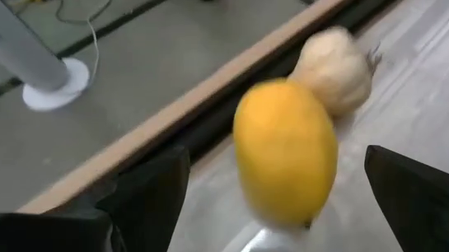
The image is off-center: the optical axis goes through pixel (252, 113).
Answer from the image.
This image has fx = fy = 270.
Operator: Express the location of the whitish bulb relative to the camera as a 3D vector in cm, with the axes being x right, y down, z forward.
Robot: (4.1, -2.2, 13.1)
